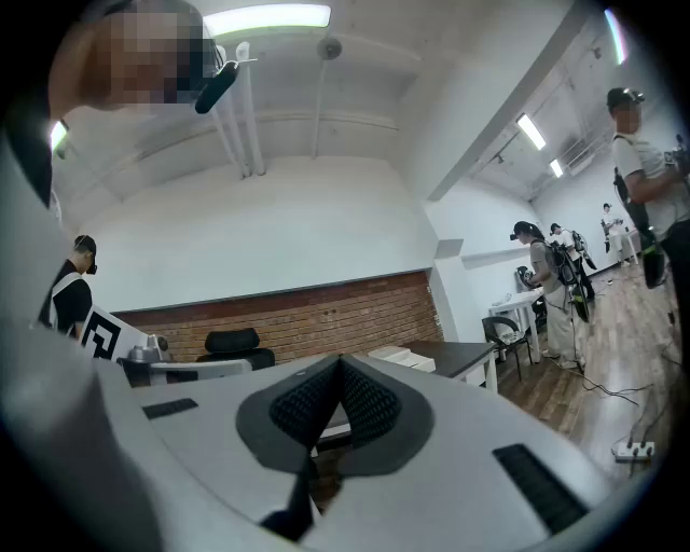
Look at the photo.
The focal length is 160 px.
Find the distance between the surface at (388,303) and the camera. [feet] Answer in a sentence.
I'd say 5.0 ft.
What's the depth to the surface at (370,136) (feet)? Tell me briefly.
Maybe 5.7 ft.
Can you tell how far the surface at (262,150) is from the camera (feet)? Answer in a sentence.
I'd say 5.2 ft.
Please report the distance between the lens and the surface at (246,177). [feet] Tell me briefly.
Depth: 5.1 ft.
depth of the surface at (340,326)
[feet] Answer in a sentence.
I'd estimate 4.5 ft.
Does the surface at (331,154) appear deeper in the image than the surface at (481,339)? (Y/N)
Y
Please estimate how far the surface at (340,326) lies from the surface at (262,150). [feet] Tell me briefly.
Close to 7.2 ft.
